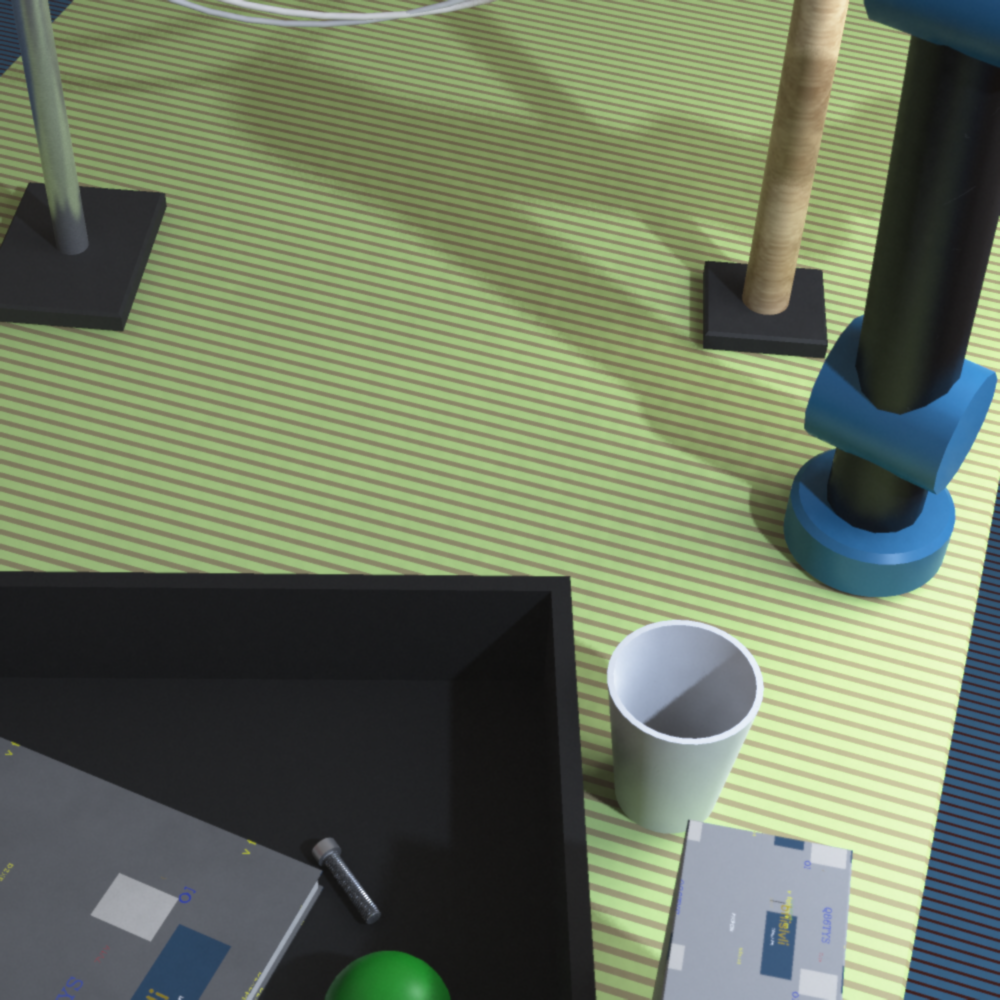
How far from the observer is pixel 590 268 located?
1.160 m

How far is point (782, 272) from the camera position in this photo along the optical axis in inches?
42.79

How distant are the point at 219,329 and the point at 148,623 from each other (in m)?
0.282

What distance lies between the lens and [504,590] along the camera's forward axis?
0.866m

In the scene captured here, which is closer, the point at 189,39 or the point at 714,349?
the point at 714,349

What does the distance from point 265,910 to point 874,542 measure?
0.380m

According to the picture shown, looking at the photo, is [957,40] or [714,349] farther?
[714,349]

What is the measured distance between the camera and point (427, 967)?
2.471 ft

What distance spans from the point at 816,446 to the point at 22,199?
0.544m

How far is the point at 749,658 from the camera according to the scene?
0.824 m

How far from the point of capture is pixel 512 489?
1.018 metres

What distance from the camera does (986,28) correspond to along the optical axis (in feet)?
2.242

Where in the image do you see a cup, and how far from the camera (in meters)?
(679, 701), 0.868 meters

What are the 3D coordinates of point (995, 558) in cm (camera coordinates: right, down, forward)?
(52.2, 6.2, 185.8)

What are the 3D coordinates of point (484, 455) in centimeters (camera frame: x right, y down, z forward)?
(-0.9, -2.6, 103.6)

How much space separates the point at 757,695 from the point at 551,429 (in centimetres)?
29.1

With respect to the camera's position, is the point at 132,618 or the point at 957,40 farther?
the point at 132,618

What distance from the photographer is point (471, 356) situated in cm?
109.6
